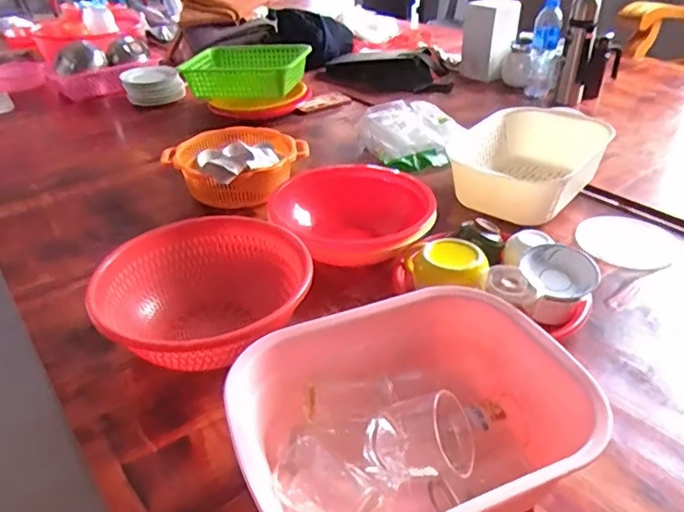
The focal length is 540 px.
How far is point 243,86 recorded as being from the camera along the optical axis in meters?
1.341

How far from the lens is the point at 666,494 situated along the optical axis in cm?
50.5

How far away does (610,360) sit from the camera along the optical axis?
0.647 m

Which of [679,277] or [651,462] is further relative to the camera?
[679,277]

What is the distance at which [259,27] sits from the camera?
1.720 meters

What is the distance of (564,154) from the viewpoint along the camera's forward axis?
40.13 inches

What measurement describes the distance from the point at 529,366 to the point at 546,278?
205mm

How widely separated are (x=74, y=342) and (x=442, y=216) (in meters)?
0.612

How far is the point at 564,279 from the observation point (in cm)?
70.4

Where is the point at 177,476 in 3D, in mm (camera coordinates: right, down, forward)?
(-165, 221, 544)

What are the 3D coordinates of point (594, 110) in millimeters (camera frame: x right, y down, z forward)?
(642, -371, 1383)

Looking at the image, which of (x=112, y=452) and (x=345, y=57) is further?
(x=345, y=57)

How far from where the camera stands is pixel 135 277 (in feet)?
2.329

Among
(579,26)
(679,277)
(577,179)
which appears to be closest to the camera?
(679,277)

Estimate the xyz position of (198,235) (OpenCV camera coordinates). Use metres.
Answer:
(-0.203, -0.029, 0.769)

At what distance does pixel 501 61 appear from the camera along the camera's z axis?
153.6 centimetres

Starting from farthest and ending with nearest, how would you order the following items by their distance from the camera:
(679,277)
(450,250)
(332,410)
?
1. (679,277)
2. (450,250)
3. (332,410)

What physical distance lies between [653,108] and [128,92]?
1384mm

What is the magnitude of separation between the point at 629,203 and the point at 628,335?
35.5 cm

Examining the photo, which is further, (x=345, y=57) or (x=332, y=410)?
(x=345, y=57)

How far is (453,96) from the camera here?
1.463 meters

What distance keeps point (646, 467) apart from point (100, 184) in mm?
1000

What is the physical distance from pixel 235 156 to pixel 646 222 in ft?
2.318
